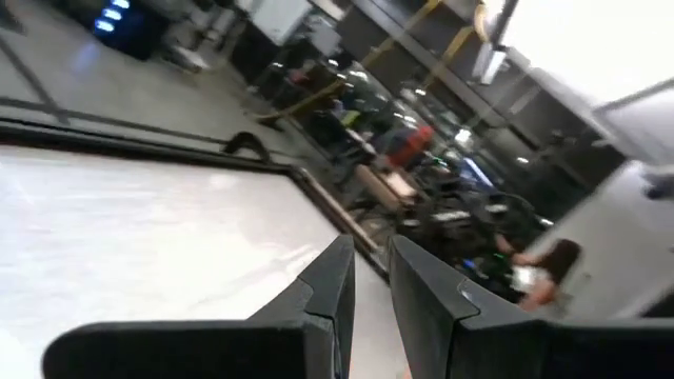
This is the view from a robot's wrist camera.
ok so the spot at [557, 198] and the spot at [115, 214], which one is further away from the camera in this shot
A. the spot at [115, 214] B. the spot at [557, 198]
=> B
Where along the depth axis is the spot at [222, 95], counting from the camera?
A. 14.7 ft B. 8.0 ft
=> A
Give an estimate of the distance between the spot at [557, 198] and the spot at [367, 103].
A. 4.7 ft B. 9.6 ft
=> B
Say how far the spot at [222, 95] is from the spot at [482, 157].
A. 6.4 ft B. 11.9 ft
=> B
